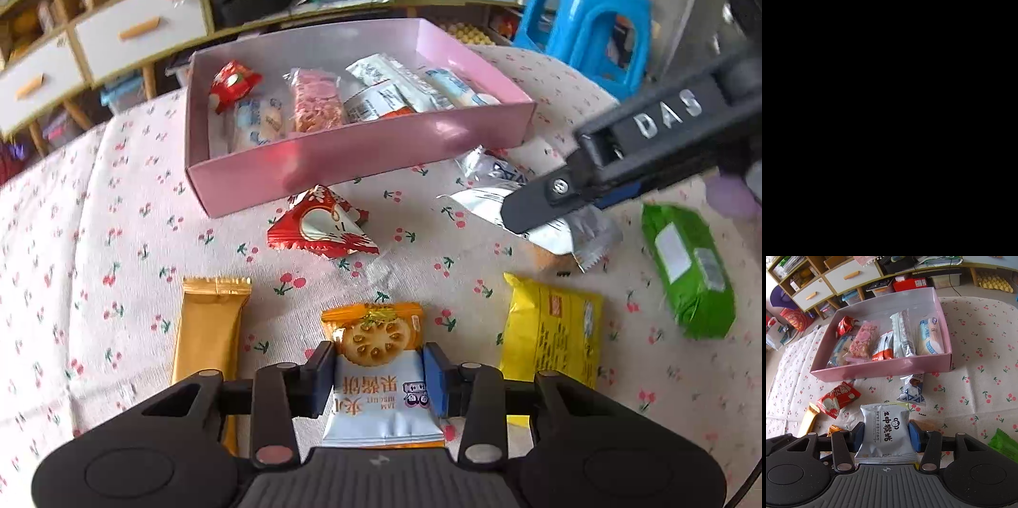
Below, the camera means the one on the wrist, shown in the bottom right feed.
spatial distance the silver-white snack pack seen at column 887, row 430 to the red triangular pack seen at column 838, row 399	5.3 inches
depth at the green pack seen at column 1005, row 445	4.4 inches
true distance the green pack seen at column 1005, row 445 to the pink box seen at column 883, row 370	8.0 inches
